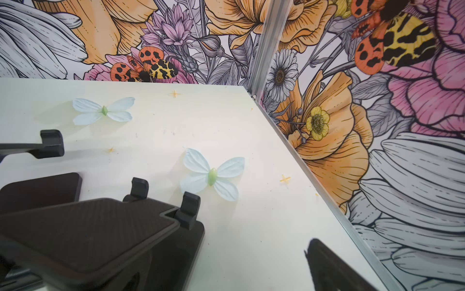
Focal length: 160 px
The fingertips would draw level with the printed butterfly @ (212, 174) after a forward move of 0.153 m.
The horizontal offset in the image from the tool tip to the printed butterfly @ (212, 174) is 0.027 m to the left.
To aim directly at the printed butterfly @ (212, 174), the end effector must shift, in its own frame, down.
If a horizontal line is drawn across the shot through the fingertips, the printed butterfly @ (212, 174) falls above it.
